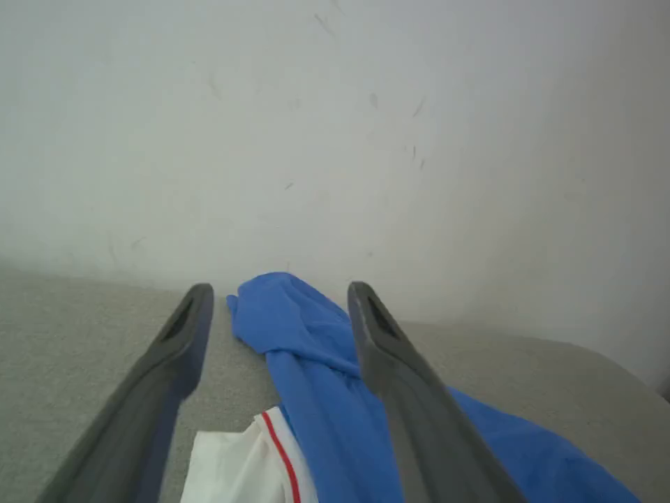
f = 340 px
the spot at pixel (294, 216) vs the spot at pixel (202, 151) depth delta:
0.070 metres
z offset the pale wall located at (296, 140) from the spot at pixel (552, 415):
0.072 metres
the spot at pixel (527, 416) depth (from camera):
0.364 metres
